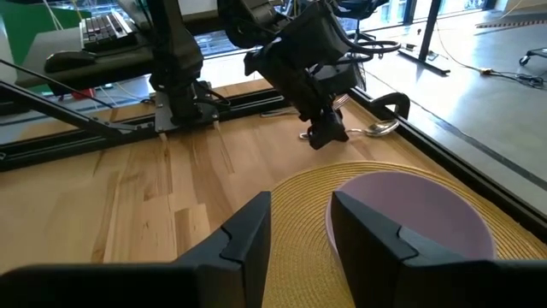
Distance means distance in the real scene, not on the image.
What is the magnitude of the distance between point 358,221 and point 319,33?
32.1 centimetres

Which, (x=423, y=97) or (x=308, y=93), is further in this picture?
(x=423, y=97)

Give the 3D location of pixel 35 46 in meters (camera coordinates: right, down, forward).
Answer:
(-0.777, -0.345, 0.878)

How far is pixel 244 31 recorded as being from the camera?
1.241 feet

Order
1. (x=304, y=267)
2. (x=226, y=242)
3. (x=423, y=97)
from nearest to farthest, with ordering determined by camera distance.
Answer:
(x=226, y=242) → (x=304, y=267) → (x=423, y=97)

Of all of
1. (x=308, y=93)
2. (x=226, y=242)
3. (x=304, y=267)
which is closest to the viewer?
(x=226, y=242)

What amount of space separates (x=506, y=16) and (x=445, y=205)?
547.3 cm

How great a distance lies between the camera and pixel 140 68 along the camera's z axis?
753mm

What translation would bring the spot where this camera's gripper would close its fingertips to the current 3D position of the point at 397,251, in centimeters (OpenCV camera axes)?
(1.6, 0.3, -4.7)

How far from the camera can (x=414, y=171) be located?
0.419 meters

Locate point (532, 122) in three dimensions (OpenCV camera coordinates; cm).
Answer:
(185.6, -23.5, 201.3)

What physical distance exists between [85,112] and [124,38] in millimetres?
392

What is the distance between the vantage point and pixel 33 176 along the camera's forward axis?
464 millimetres

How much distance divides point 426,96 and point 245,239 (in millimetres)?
2722

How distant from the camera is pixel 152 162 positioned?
1.559 ft

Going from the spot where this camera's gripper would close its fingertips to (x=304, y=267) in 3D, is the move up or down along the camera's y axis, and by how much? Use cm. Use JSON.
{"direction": "down", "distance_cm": 10.6}

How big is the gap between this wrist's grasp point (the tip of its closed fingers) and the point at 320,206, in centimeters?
27.4

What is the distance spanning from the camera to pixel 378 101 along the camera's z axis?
0.551m

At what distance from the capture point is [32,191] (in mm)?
435

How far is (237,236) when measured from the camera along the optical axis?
69 mm

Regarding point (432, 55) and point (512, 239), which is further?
point (432, 55)

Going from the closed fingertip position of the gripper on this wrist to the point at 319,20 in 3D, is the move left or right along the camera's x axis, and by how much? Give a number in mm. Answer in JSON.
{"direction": "right", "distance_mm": 39}

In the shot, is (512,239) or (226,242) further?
(512,239)

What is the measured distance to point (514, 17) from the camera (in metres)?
4.081

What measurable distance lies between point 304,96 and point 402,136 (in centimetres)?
20.2

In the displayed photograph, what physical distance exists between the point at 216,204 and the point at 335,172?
18.3cm

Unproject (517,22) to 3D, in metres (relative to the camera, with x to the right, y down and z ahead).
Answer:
(3.333, -1.849, 3.855)
